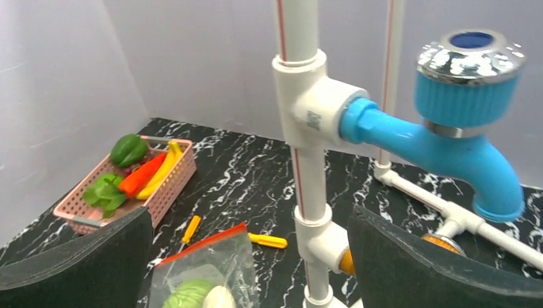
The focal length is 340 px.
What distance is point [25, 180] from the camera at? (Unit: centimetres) around 82.5 cm
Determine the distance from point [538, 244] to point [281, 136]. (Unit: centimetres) around 59.3 cm
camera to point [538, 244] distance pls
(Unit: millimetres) around 624 mm
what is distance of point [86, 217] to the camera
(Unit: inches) around 31.1 in
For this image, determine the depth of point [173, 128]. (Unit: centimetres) around 107.9 cm
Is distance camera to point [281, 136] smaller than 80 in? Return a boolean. true
